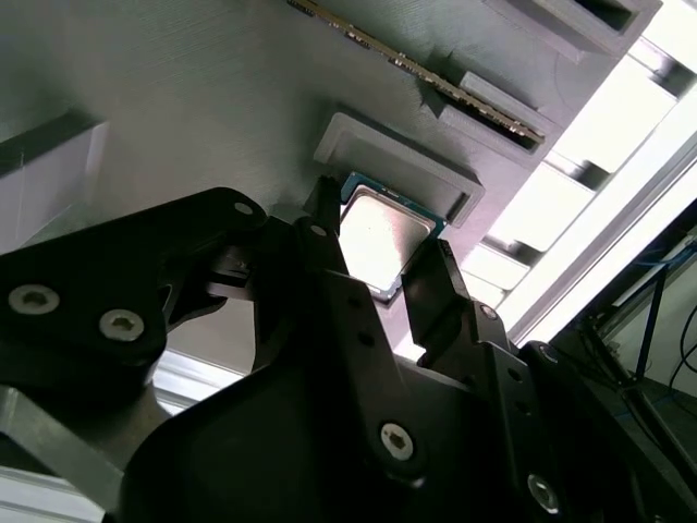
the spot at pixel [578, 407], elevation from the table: 9.1 cm
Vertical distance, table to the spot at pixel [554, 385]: 8.4 cm
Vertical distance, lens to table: 15.1 cm
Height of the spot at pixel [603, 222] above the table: 0.0 cm
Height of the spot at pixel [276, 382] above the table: 10.1 cm
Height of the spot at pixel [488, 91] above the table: 2.8 cm
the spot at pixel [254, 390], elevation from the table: 10.3 cm
